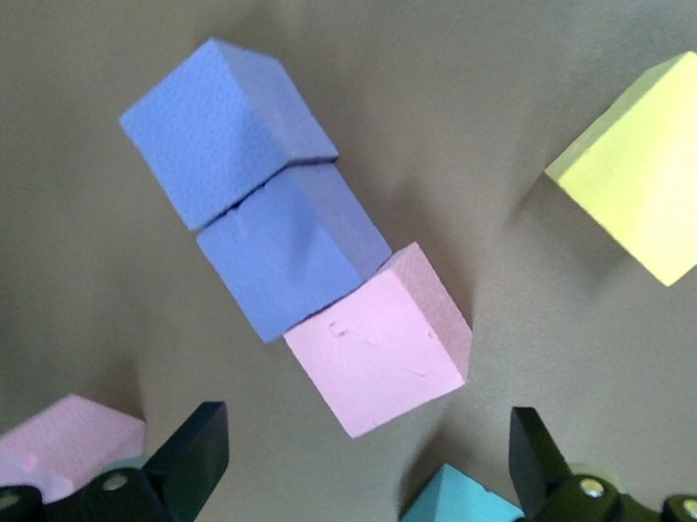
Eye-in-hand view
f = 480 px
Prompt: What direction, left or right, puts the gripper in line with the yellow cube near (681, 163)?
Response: right

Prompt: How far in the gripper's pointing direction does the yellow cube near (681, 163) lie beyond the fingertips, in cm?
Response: 1.4 centimeters

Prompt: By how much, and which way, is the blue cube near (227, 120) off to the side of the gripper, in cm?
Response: left: 6.2 centimeters

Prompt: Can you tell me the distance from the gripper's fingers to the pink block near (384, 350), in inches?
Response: 2.0 inches

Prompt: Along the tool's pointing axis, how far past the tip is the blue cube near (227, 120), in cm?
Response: 4.7 centimeters

